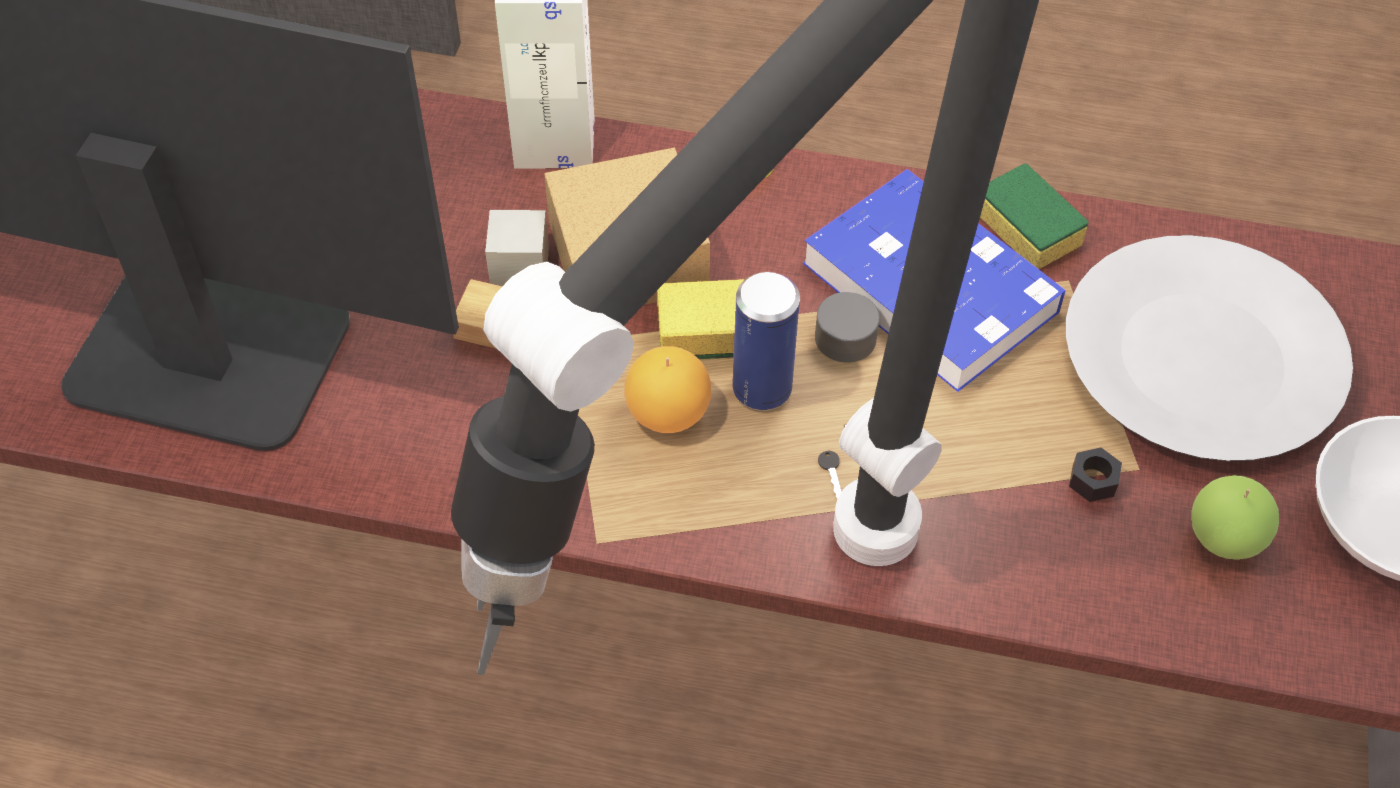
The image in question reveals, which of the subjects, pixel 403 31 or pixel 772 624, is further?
pixel 403 31

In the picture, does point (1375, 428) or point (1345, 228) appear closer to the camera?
point (1375, 428)

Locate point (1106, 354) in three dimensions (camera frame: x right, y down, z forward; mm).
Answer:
(365, -35, 1531)

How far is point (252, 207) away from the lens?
4.374 ft

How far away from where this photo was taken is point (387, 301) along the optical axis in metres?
1.39

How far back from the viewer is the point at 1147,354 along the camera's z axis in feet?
5.04

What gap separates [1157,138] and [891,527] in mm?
1467

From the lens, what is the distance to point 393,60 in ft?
3.79

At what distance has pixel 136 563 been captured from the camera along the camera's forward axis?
2195 mm

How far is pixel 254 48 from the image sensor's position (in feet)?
3.89

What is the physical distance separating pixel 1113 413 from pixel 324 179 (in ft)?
2.27

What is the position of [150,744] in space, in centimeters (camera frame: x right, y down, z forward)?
(-66.0, 42.1, 204.9)

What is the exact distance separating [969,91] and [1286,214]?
5.574 feet

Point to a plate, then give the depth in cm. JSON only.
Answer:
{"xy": [1209, 347], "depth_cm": 154.3}

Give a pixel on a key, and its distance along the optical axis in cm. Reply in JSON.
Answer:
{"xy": [831, 466], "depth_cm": 146.6}

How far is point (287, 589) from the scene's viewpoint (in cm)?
217.4

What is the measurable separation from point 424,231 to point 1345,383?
809 millimetres

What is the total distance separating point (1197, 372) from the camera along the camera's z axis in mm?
1526

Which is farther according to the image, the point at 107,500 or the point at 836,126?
the point at 836,126
